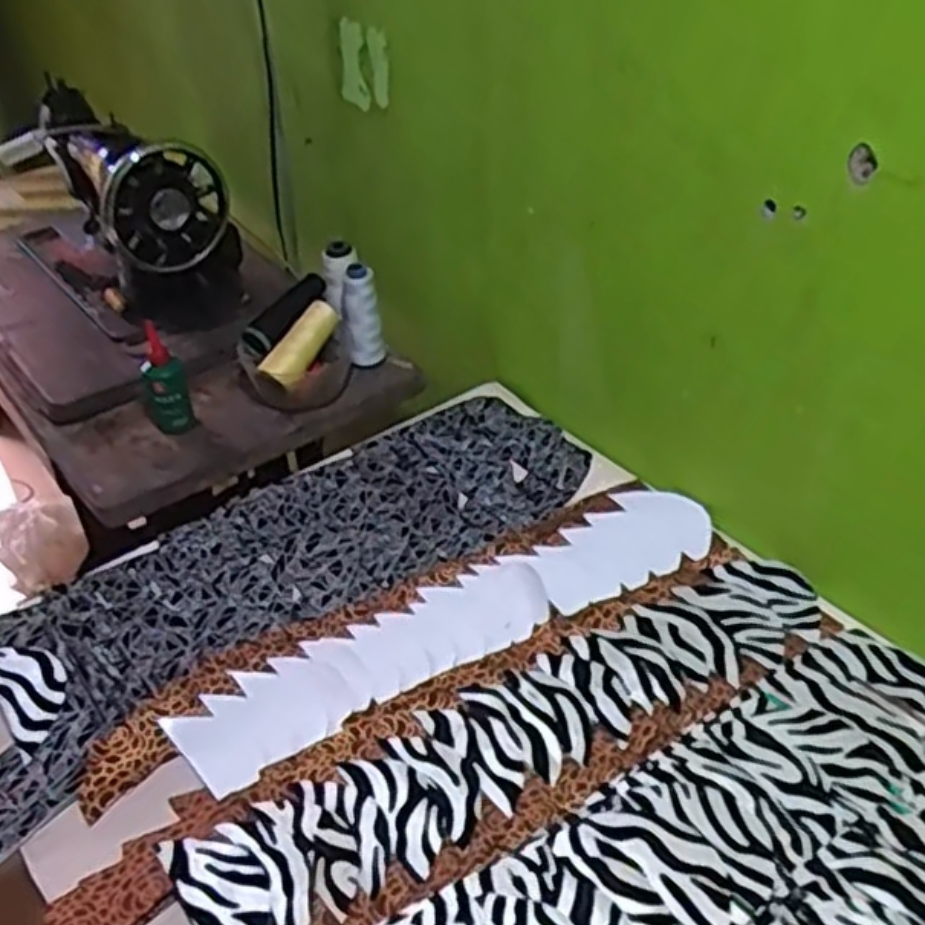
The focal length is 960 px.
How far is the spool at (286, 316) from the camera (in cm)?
103.7
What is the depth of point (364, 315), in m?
1.044
